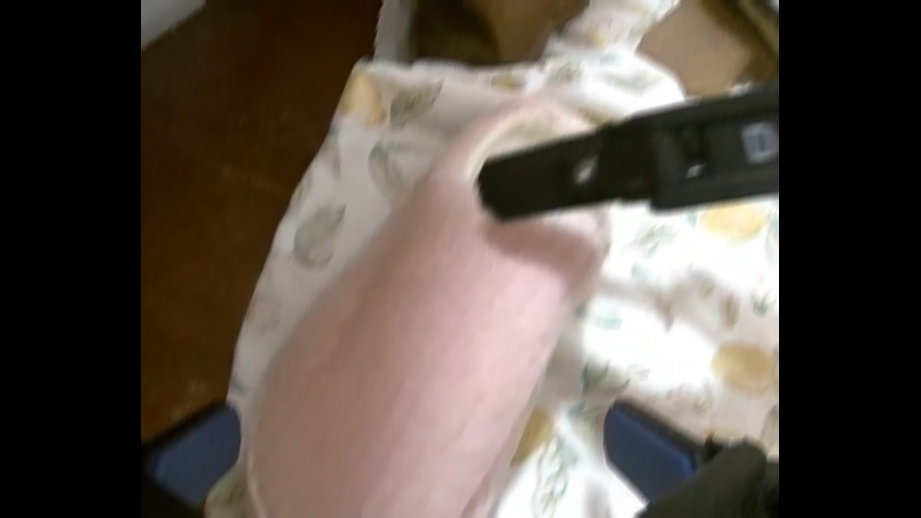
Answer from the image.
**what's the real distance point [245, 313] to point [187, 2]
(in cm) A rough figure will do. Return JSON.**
{"value_cm": 26}

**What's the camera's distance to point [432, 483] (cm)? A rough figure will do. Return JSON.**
{"value_cm": 16}

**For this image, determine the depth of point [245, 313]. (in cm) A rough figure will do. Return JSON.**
{"value_cm": 25}

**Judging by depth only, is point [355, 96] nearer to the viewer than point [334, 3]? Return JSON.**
{"value": true}

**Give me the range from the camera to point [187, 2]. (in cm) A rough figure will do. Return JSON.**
{"value_cm": 36}

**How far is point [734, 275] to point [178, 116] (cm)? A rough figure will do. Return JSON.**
{"value_cm": 34}

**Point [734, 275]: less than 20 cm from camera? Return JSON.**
{"value": false}

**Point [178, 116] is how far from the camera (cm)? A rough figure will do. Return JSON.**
{"value_cm": 31}

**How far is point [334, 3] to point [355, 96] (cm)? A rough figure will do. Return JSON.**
{"value_cm": 17}

